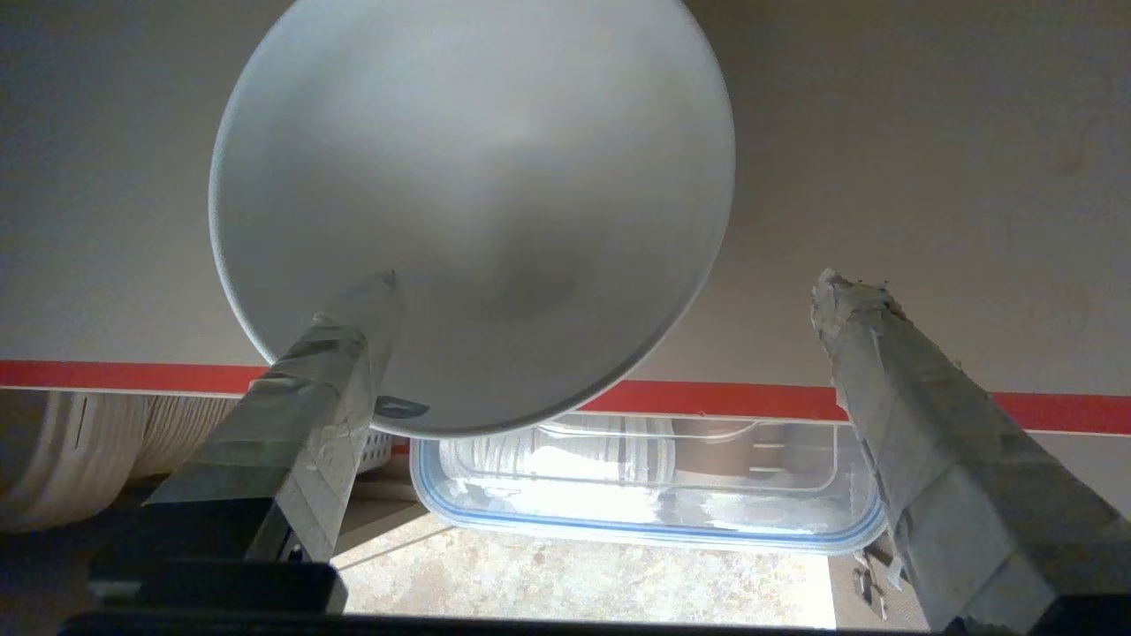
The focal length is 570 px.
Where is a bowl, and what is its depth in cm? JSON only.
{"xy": [472, 213], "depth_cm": 17.2}
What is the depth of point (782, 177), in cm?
17.9
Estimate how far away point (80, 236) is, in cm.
21.0
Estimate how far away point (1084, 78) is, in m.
0.167
